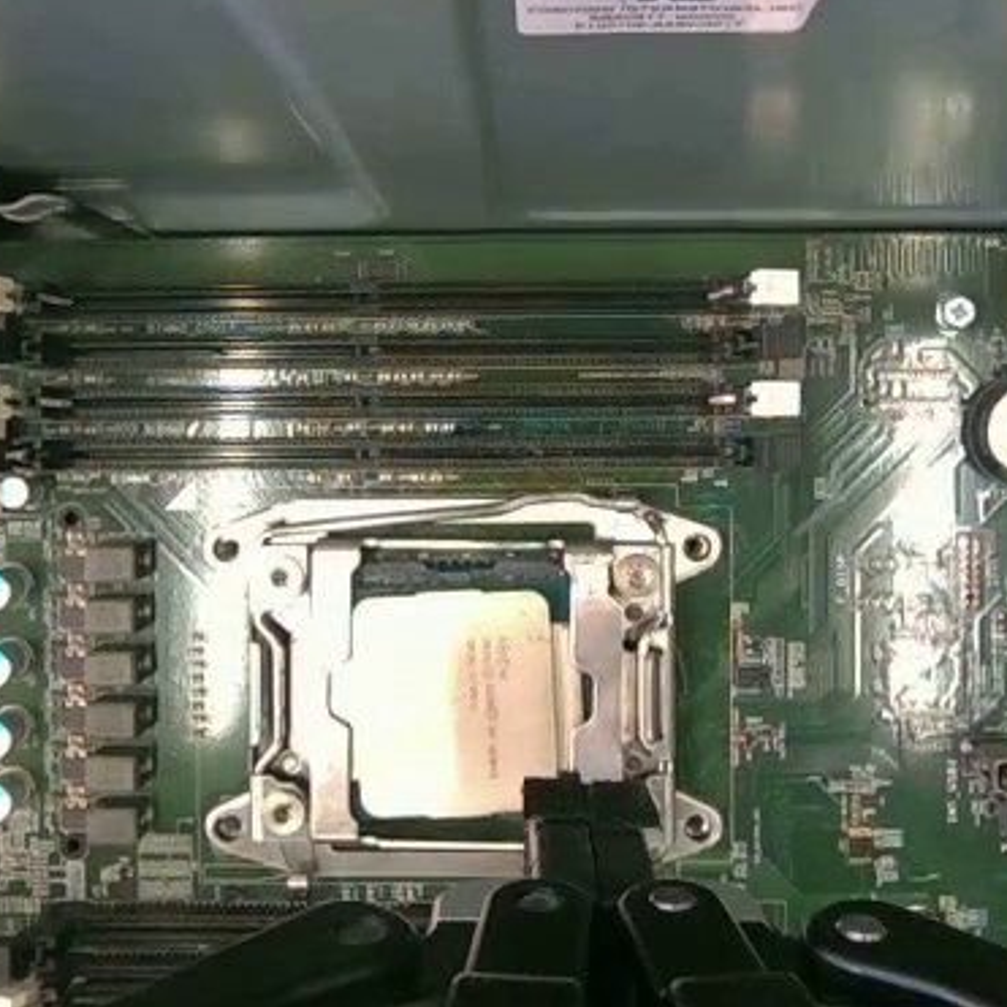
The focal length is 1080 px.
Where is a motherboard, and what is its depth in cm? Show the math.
Position in the image: (139, 598)
Edge pixels: (406, 240), (419, 913)
Size in pixels = √((419 - 406)² + (913 - 240)²) = 673 px
Real size ≈ 13.7 cm
Depth = focal length × real size / size in pixels = 1080 × 13.7 / 673 = 22.0 cm
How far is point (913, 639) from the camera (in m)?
0.218
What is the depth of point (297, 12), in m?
0.110
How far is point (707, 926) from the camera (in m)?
0.109
